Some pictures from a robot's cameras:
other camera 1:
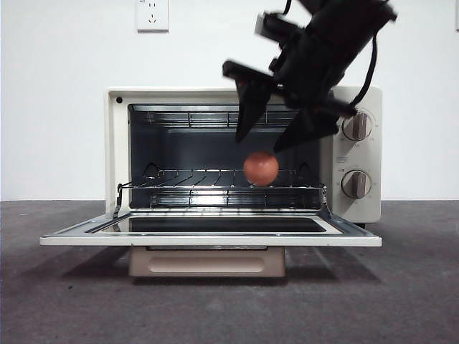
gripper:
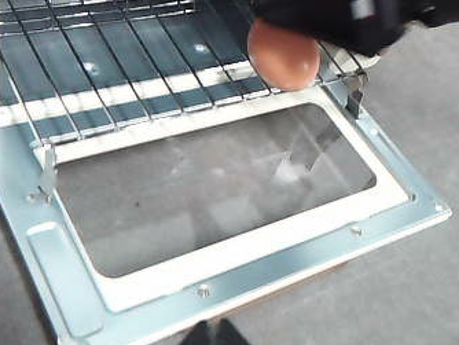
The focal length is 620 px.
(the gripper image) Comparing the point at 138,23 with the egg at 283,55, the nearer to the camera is the egg at 283,55.
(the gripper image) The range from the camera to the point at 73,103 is 16.0 inches.
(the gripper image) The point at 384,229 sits 17.1 inches from the camera.
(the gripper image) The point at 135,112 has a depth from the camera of 17.3 inches.
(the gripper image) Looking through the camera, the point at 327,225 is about 16.6 inches away.
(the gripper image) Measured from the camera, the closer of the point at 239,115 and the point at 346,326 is the point at 346,326.
